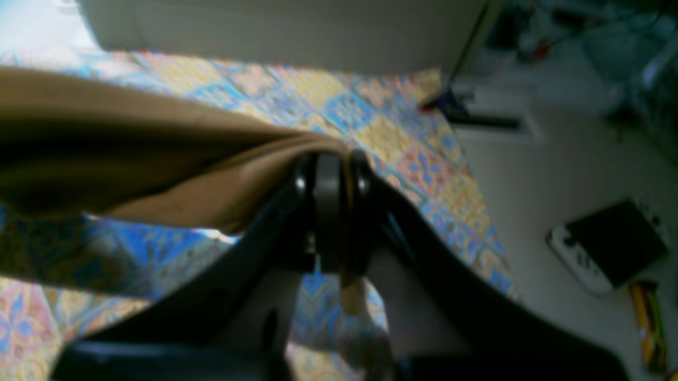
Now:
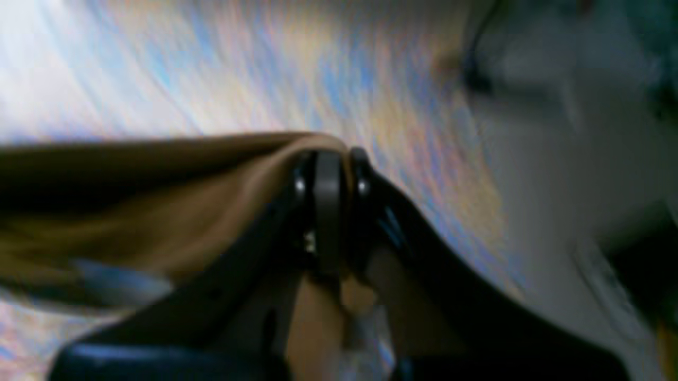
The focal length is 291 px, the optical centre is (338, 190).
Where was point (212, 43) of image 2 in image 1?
[231, 79]
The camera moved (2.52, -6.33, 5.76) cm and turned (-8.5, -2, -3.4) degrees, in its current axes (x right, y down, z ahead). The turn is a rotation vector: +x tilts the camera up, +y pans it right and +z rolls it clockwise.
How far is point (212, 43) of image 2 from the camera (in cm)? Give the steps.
Same point in image 1: (231, 79)
Lens distortion: small
Without the rotation = (231, 79) rotated by (8.5, 2, 3.4) degrees = (244, 22)
Parallax in x = 244 - 212 = 32 px
Pixels from centre = 244 - 338 = -94 px
Depth = (focal length * move right - pixels from centre * move ahead) / parallax = (291 * 2.52 - (-94) * 5.76) / 32 = (733.32 - (-541.44)) / 32 = 1274.76 / 32 = 39.8 cm
